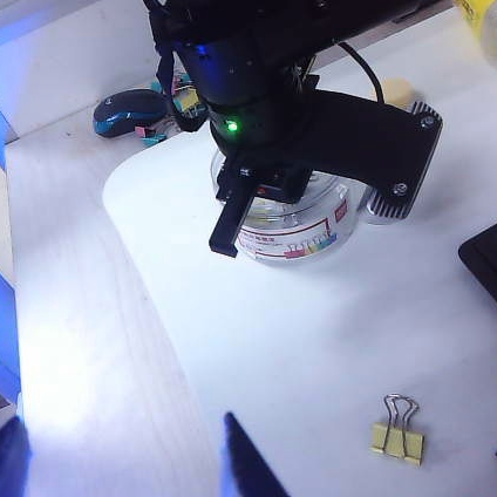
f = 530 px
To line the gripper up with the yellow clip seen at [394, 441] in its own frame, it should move 12.6 centimeters to the right and 17.9 centimeters down.
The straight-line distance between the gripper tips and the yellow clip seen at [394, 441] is 25.3 centimeters.
